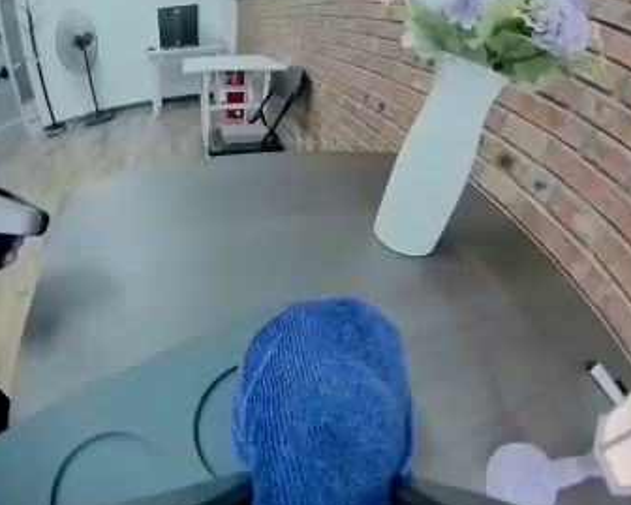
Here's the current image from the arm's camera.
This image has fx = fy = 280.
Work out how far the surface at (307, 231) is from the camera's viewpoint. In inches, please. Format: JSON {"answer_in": 15}
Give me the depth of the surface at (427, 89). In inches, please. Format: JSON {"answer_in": 29}
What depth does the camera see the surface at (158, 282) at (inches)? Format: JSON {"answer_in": 12}
